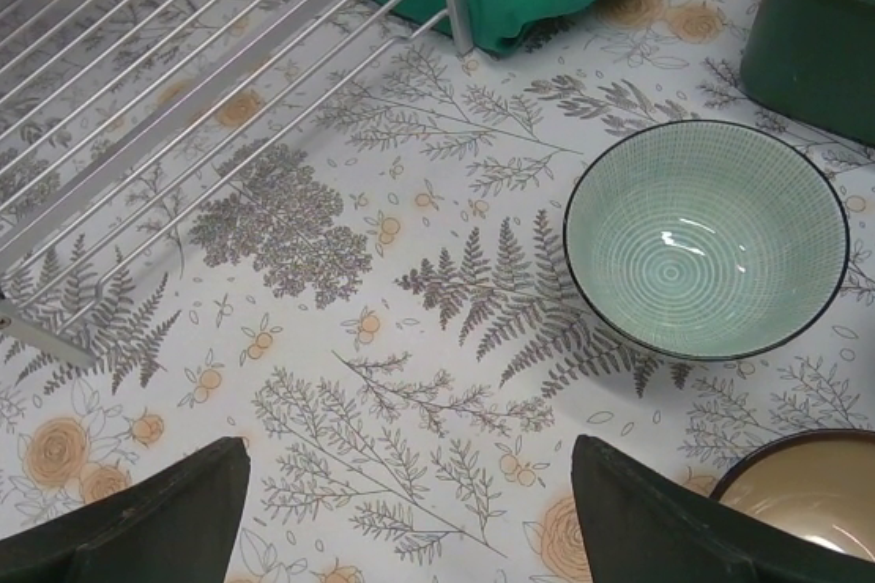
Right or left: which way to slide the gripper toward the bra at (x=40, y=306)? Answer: I don't see any bra in this image.
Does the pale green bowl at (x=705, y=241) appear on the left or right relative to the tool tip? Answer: right
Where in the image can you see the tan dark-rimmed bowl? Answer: (x=823, y=498)
